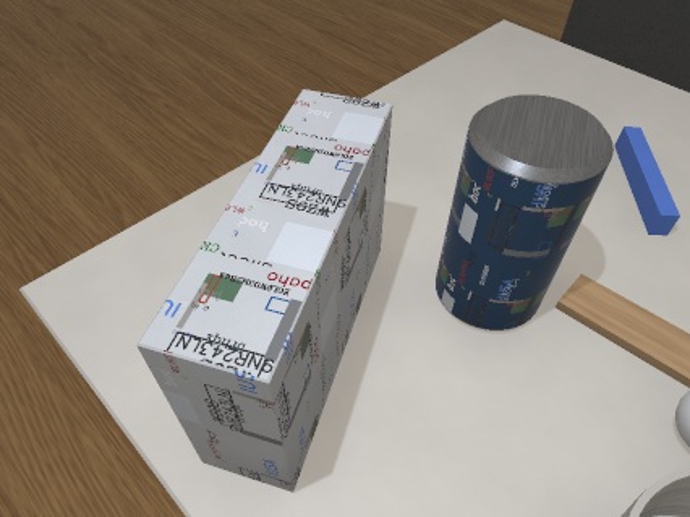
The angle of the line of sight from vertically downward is 42°.
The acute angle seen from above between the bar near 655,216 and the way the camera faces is 5°.
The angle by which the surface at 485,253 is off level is 90°.
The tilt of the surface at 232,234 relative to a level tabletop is 0°.
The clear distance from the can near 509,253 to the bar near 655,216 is 10 cm.
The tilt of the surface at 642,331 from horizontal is 0°.
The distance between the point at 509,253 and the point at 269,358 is 15 cm.
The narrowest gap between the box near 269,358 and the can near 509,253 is 4 cm.
